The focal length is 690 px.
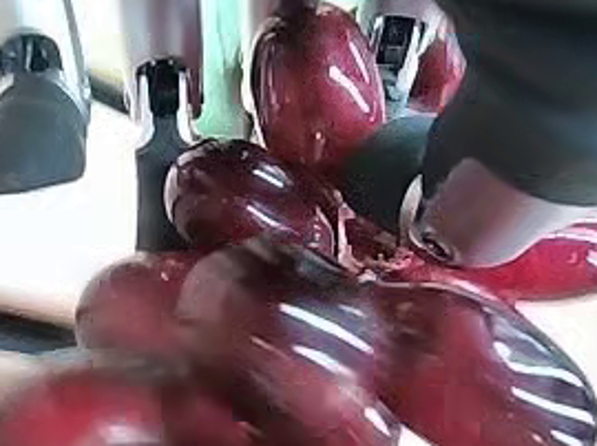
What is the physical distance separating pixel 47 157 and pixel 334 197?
47 millimetres

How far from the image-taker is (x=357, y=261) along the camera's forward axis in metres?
0.12

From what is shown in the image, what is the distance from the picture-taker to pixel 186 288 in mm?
97

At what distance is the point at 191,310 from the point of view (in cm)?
9.4

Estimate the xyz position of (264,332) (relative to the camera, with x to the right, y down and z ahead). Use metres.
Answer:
(-0.004, 0.014, 0.087)

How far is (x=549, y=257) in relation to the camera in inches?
5.07

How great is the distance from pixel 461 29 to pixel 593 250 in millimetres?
73

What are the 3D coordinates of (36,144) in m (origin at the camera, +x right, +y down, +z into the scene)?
(-0.039, -0.012, 0.104)

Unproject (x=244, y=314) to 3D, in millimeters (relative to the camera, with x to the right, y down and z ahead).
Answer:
(-7, 12, 89)

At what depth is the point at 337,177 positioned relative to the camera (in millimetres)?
121

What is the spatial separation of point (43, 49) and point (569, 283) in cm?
10.1

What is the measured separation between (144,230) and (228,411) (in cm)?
5.3

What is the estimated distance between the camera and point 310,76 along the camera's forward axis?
0.414 feet

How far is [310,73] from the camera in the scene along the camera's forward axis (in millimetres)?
126

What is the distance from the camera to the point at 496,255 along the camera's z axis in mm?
99

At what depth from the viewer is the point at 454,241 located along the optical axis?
0.10m

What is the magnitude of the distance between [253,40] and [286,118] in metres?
0.02
